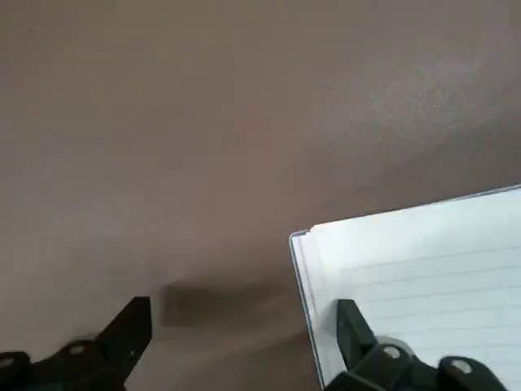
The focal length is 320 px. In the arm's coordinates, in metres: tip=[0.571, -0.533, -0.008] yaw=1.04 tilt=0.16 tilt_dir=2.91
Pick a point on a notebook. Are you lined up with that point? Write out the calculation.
Notebook: pixel (429, 272)
Where the gripper would land: (245, 302)
Offset right in the picture: about 0.084 m
Offset up in the picture: about 0.018 m
Picture right, in the arm's axes = (cos(yaw), sin(yaw)) = (cos(1.04), sin(1.04)) = (0.506, 0.862)
Picture up, in the arm's axes = (-sin(yaw), cos(yaw)) = (-0.862, 0.506)
Move = offset right * picture right + offset up * picture up = 0.084 * (0.506, 0.862) + 0.018 * (-0.862, 0.506) = (0.027, 0.082) m
Target = tip + move = (0.571, -0.533) + (0.027, 0.082) = (0.598, -0.451) m
Length of the move = sqrt(0.027^2 + 0.082^2) = 0.086 m
Lined up (within 0.02 m)? 0.086 >= 0.02, so no
